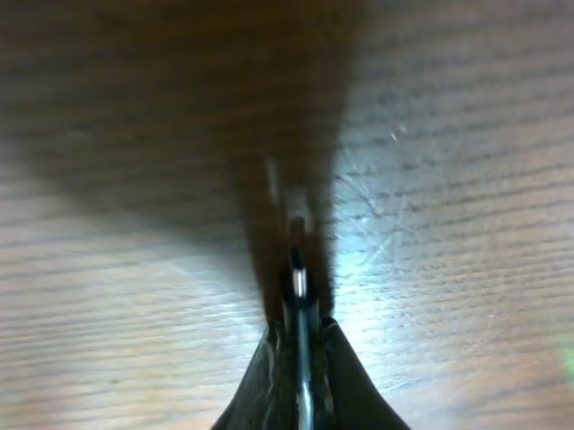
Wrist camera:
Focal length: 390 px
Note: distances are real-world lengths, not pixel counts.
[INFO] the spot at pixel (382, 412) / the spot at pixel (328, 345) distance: 21 mm.
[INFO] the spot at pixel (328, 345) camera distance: 76 mm.
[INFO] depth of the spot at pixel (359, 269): 81 mm.
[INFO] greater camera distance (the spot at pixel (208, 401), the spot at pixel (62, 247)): The spot at pixel (208, 401).
